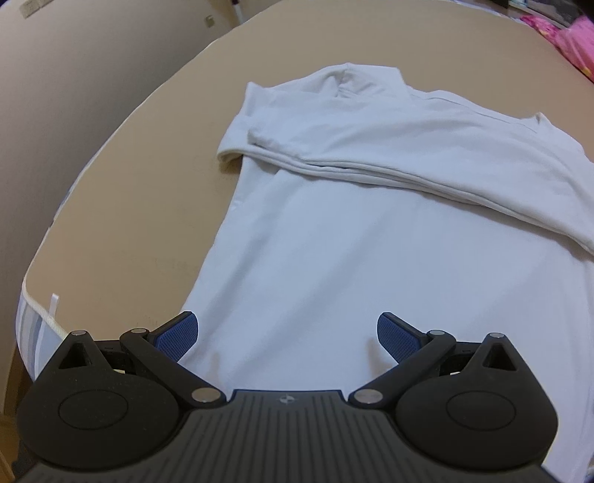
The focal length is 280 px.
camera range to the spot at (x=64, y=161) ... 38 in
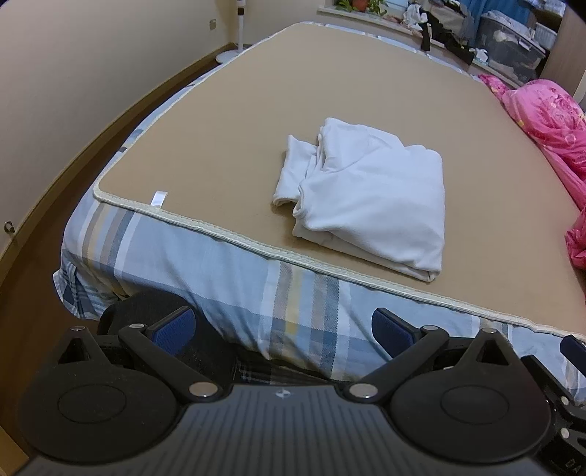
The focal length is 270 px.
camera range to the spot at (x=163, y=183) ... 16 in
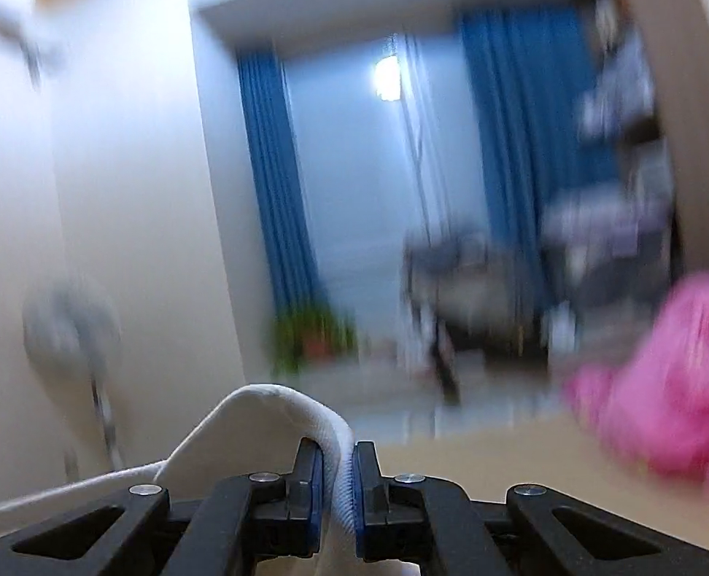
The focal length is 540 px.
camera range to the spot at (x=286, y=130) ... 109 in
